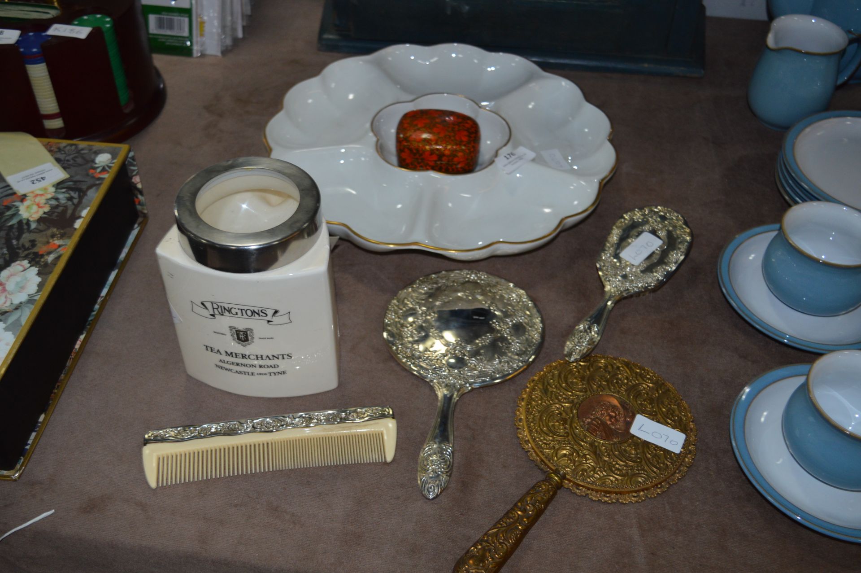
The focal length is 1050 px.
Question: Would the gold hand mirror at (587, 443) make it through a 28 cm-wide passage? (Y/N)
Answer: Y

Question: how long is the silver-backed comb at (269, 443) actually, not in the image
Answer: 18.3 cm

Question: I'm curious how wide the red lacquered box at (437, 141) is.
Answer: 7.1 cm

Question: What is the direct line distance between the white scalloped dish at (441, 196) and the red lacquered box at (437, 141)?
Answer: 4.8 cm

Question: What's the distance from my viewpoint to the gold hand mirror at (587, 443)?
Answer: 76.3 cm

Question: the silver lid on tea caddy at (255, 241) how wide
Answer: 9.5 cm

